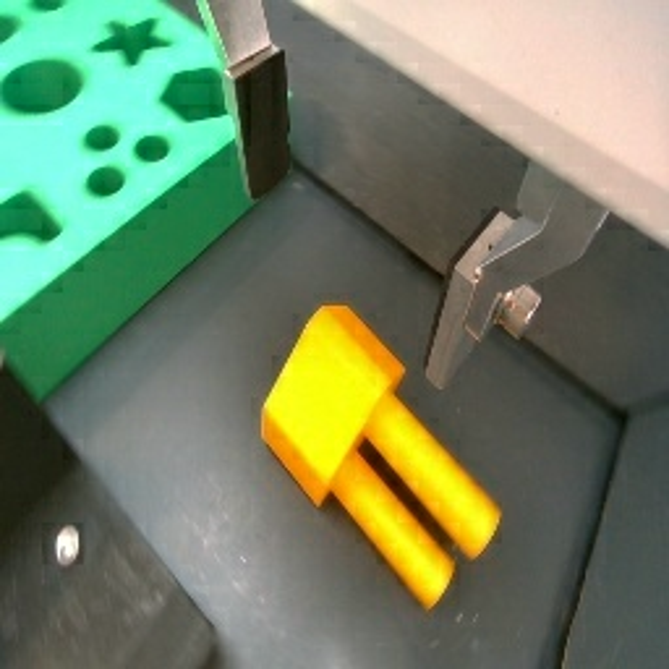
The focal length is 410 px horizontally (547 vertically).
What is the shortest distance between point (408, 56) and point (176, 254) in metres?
0.21

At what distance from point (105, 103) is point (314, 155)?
14.2cm

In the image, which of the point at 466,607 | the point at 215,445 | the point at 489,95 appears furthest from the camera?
the point at 215,445

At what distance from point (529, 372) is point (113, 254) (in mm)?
248

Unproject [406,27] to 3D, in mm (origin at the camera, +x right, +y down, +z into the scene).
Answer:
(14, -41, 72)

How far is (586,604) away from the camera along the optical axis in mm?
183

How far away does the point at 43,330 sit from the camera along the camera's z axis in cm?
20.2

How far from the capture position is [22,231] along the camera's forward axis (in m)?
0.23

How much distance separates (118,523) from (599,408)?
0.883 feet

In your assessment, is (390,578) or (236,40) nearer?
(236,40)

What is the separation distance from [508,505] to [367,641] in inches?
3.59

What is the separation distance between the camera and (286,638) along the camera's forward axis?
0.589 feet

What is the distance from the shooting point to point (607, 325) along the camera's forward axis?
0.769ft

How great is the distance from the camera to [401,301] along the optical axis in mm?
270

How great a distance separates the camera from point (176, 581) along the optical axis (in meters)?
0.18

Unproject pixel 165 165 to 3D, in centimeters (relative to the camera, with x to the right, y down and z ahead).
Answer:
(-9.4, -7.4, 23.7)

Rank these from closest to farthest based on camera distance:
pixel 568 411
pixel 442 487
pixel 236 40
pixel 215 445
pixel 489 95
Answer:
pixel 489 95, pixel 236 40, pixel 442 487, pixel 215 445, pixel 568 411

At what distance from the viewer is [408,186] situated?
27.8 cm

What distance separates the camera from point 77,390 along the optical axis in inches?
8.84

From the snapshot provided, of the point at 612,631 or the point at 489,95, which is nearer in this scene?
the point at 489,95

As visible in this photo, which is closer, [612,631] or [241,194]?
[612,631]

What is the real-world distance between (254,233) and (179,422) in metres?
0.12

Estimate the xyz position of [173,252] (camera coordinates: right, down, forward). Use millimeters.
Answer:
(-95, -39, 253)
